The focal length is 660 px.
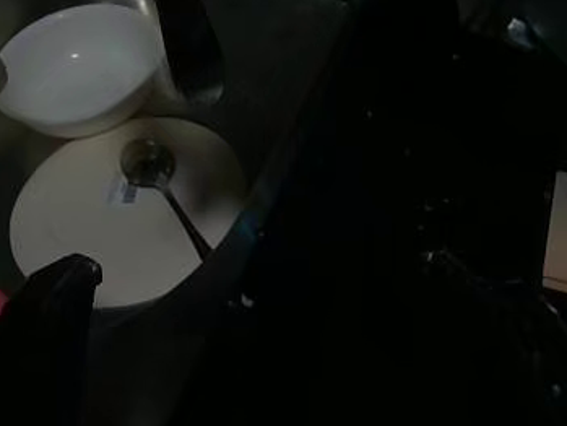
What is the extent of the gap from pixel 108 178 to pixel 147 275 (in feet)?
0.316

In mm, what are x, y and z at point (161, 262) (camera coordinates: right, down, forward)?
(-85, 34, 457)

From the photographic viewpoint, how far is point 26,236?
0.466m

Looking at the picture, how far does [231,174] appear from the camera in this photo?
494 mm

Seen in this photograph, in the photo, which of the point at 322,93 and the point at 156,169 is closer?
the point at 322,93

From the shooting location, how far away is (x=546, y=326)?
3.28 inches

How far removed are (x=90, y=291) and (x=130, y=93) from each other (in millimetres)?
437

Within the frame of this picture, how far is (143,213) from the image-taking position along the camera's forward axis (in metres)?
0.482

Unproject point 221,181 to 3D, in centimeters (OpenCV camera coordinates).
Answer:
(-4.7, -2.4, 49.1)

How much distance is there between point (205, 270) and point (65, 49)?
407mm

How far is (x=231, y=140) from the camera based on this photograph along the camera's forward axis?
0.521m

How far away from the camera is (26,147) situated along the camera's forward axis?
521 millimetres

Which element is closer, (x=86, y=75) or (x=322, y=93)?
(x=322, y=93)

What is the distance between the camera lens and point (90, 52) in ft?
1.768

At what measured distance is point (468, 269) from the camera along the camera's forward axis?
3.89 inches

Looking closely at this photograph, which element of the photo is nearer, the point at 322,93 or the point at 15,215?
the point at 322,93

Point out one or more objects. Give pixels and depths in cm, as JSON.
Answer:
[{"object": "white bowl", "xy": [73, 70], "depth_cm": 52.5}, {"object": "white saucer", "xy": [125, 212], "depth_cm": 48.4}]

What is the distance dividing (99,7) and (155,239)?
0.777ft
